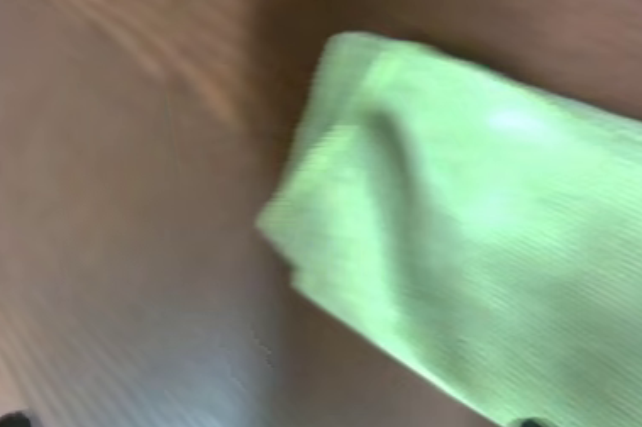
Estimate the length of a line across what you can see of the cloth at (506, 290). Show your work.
Real size ~ 11.2 cm
Edge pixels: (463, 400), (580, 104)
Size in the image = sqrt((580 - 463)**2 + (400 - 104)**2) = 318 px
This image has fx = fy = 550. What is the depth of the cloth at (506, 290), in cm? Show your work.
Depth = focal length * real size / size in the image = 550 * 11.2 / 318 = 19.4 cm
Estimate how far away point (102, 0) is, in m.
0.33
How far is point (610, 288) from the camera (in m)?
0.18
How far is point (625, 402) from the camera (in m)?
0.18
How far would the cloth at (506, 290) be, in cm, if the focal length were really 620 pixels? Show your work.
Depth = focal length * real size / size in the image = 620 * 11.2 / 318 = 21.8 cm
